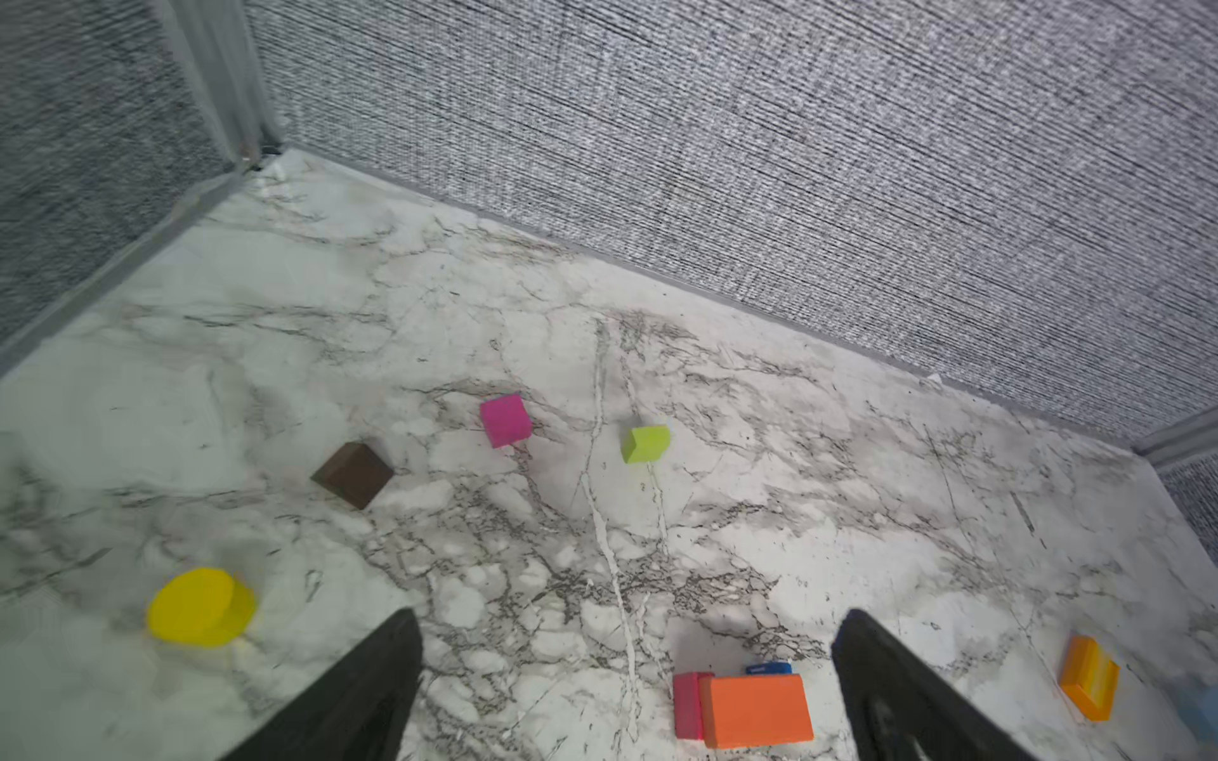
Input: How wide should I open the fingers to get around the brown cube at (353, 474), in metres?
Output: 0.034 metres
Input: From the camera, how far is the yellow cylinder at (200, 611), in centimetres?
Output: 19.8 centimetres
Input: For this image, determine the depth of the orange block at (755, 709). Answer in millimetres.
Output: 231 millimetres
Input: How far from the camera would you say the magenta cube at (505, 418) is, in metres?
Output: 0.313 metres
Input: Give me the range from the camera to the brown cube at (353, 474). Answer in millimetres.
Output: 263 millimetres
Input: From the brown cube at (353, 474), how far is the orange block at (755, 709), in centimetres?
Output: 26.7 centimetres
